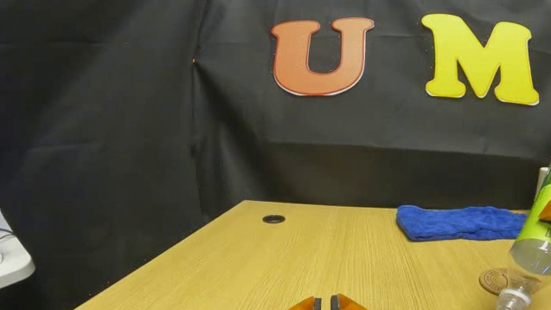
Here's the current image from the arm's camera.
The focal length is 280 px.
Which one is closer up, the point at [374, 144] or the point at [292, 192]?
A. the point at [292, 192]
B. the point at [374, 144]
B
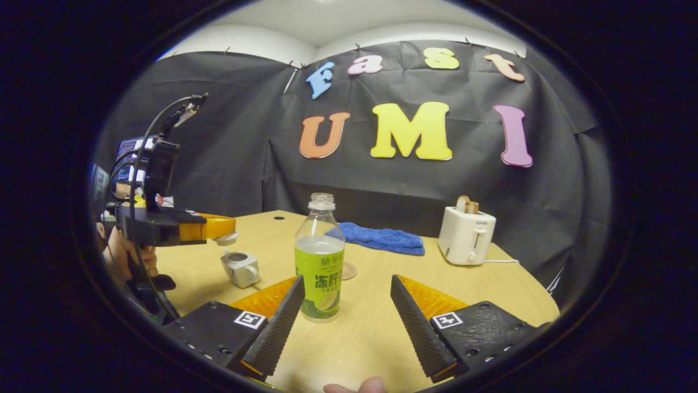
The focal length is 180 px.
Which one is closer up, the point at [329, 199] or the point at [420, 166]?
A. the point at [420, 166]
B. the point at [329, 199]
B
